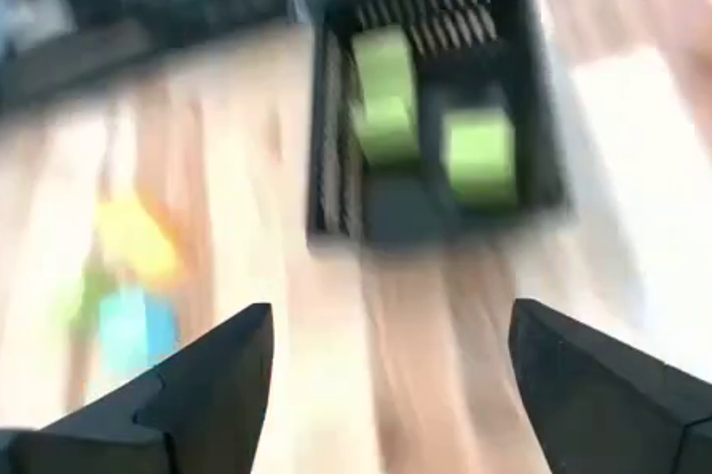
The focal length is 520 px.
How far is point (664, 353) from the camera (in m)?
0.213
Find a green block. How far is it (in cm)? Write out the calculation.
Location: (476, 128)
Edge pixels: (478, 111), (481, 203)
Span in pixels = sqrt((481 - 478)^2 + (203 - 111)^2) = 92 px
Real span ≈ 4.4 cm
Distance from the camera = focal length * real span / span in pixels = 520 * 4.4 / 92 = 24.9 cm
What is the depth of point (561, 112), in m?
0.270
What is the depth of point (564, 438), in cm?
8.4
